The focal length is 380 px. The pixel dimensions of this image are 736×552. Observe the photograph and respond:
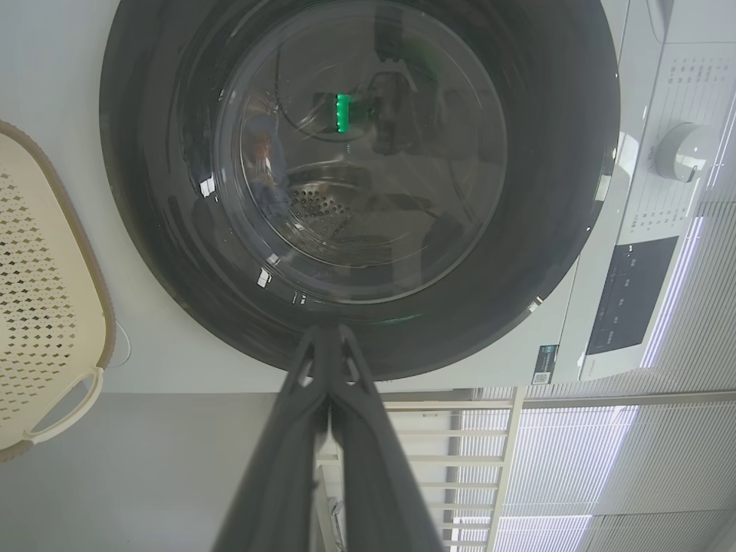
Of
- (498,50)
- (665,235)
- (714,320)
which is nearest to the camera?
(498,50)

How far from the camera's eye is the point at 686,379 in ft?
2.36

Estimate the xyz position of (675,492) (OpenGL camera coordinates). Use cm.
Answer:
(72.5, -51.0, -86.1)

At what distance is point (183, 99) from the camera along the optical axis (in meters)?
0.34

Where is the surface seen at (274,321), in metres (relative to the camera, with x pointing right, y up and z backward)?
(-0.109, -0.055, -0.437)

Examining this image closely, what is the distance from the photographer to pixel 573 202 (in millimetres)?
365

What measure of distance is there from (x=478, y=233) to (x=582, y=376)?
0.876ft

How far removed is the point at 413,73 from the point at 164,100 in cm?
23.4

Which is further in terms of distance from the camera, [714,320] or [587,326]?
[714,320]

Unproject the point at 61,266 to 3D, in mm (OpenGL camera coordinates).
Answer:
(-371, 12, -421)

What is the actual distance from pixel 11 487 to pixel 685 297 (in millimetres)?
1052

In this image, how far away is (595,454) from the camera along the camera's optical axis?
2.644 feet

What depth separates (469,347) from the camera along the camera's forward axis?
1.448ft

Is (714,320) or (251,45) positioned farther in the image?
(714,320)

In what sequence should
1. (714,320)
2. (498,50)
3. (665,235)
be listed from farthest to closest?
(714,320) > (665,235) > (498,50)

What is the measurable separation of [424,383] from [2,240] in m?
0.56

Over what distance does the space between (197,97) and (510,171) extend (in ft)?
1.02

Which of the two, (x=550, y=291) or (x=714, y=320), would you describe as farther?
(x=714, y=320)

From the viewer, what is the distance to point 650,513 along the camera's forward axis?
89.6 centimetres

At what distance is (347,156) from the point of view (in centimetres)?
39.5

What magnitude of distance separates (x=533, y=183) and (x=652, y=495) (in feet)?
3.06

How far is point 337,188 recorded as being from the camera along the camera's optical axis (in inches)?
16.21

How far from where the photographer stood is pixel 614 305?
466 millimetres
